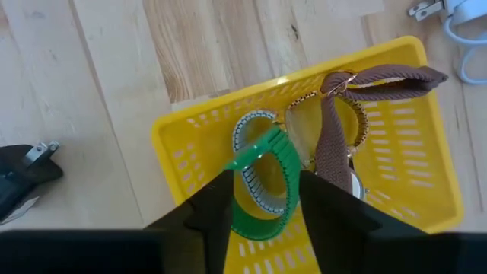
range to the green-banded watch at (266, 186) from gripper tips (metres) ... 0.074
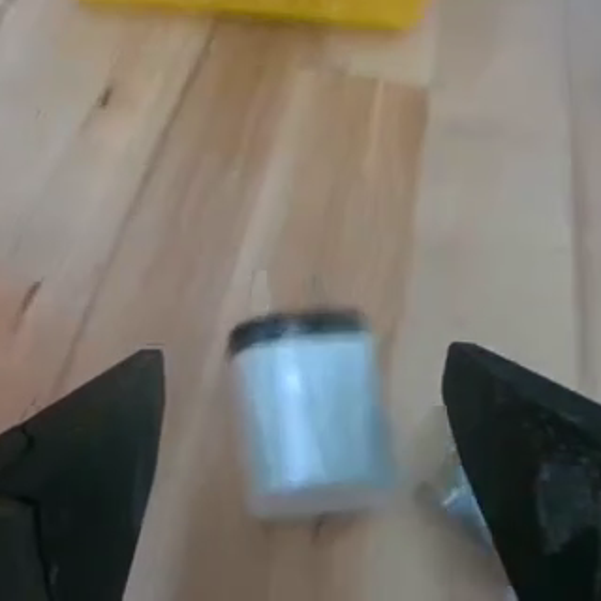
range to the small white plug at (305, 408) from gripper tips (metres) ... 0.006
